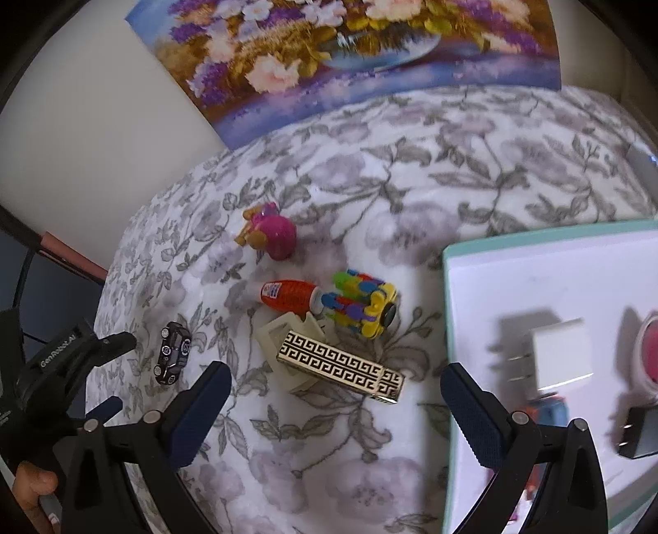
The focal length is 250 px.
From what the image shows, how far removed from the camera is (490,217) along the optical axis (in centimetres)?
16.6

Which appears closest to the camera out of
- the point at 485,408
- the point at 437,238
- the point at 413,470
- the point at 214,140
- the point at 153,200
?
the point at 485,408

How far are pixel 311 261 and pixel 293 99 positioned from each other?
0.916ft

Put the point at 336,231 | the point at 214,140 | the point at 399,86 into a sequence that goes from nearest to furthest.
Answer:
the point at 336,231, the point at 399,86, the point at 214,140

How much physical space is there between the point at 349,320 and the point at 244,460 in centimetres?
15.7

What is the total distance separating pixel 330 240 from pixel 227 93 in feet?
1.06

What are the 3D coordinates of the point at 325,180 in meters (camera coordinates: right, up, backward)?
(-0.008, 0.112, -0.241)

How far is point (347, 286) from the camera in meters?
0.16

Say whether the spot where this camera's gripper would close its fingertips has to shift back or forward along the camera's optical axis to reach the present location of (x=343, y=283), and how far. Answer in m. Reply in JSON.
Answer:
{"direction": "forward", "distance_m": 0.035}

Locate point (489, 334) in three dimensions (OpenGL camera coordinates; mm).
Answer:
(101, -29, -140)

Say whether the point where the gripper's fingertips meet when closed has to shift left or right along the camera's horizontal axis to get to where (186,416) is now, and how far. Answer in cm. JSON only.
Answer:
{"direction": "left", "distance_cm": 5.0}

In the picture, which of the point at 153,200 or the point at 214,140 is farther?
the point at 153,200

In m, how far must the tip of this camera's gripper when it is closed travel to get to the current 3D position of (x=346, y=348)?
0.05

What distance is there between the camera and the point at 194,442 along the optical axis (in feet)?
0.22

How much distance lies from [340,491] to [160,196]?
68.5 centimetres

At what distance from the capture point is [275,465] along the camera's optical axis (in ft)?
0.54

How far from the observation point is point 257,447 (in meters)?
0.17

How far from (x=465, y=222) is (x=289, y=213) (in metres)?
0.17

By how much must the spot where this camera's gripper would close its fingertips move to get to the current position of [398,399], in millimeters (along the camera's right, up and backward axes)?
(38, -30, -11)

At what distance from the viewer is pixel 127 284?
0.40m

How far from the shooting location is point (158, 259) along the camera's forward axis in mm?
360

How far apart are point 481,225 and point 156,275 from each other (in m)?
0.44

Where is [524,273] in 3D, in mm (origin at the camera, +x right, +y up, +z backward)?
(135, 11, -141)

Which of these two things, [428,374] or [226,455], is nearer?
[428,374]

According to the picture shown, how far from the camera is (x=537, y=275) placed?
136 mm

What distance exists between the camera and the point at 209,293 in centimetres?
26.3
